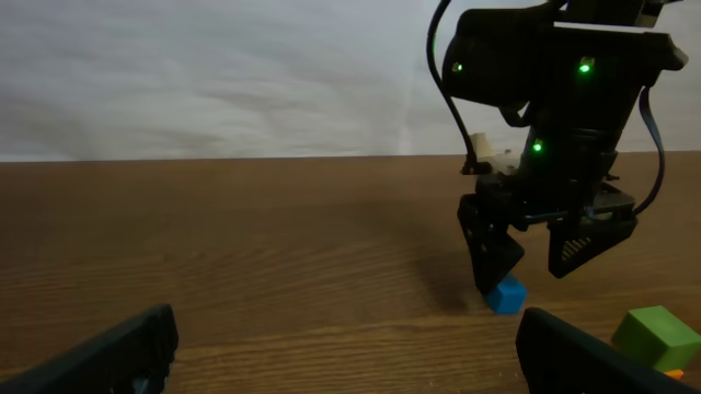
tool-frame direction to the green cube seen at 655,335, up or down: down
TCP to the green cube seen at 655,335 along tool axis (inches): 4.0
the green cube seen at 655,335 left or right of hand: right
